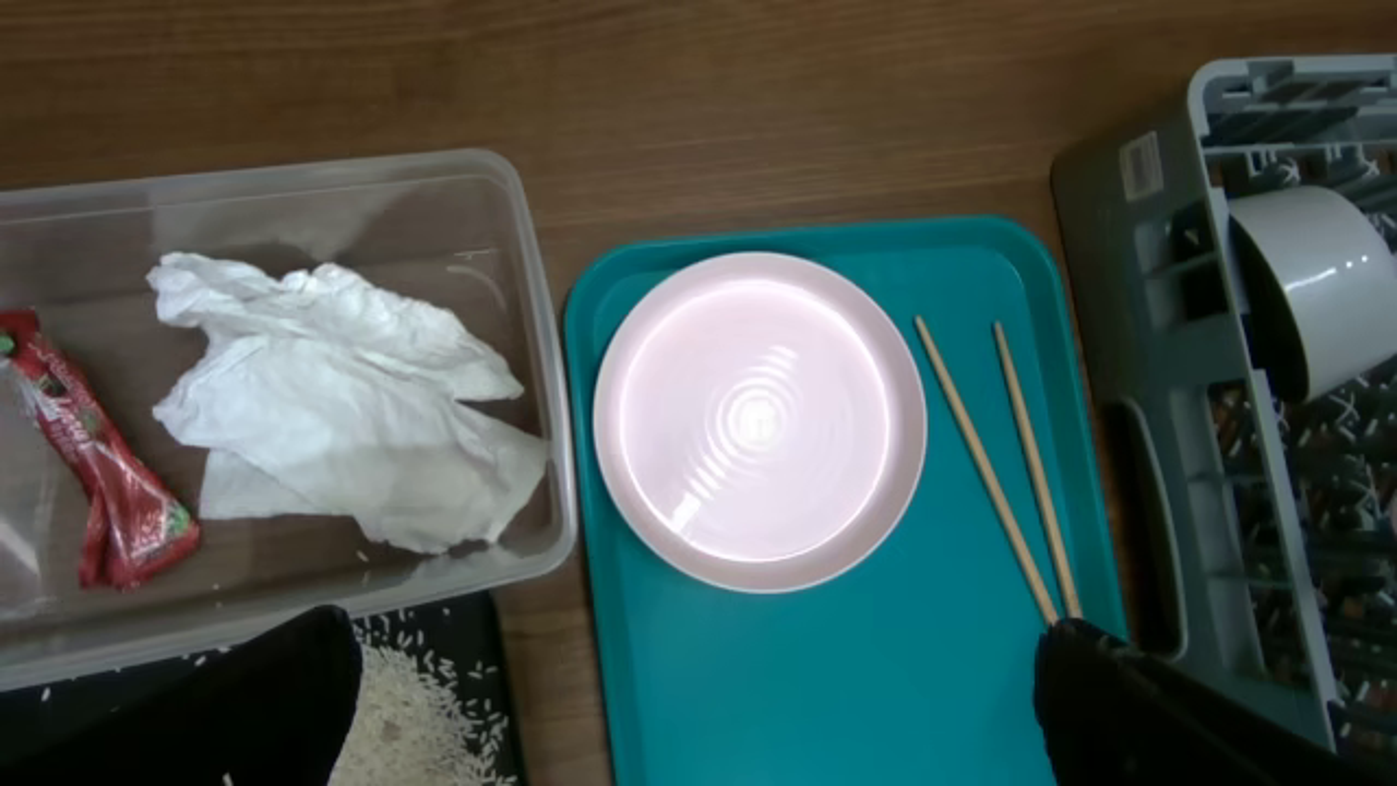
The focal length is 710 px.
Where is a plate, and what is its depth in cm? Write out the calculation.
Location: (758, 413)
Opposite edges: (760, 254), (760, 590)
Span in the image = 590 − 254 = 336 px
Real span ≈ 18.4 cm
Depth = focal length × real span / span in the image = 710 × 18.4 / 336 = 38.9 cm
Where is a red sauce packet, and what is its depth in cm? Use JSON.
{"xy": [142, 527], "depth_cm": 33.3}
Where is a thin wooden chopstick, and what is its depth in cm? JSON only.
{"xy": [1007, 356], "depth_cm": 44.0}
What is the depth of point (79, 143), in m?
0.376
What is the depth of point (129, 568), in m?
0.329
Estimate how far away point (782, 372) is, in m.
0.409
